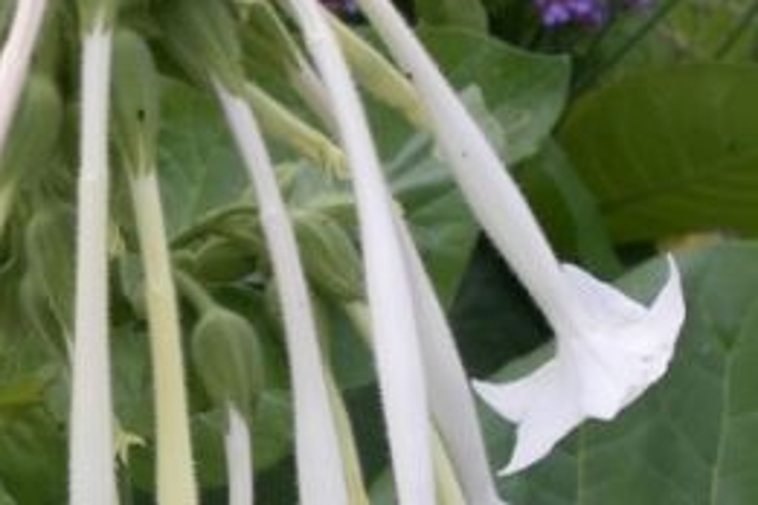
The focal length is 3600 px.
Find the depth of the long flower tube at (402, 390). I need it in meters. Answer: 0.429 meters
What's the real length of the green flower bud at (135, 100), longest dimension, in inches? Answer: 0.7 inches
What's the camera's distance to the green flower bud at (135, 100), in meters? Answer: 0.437 meters
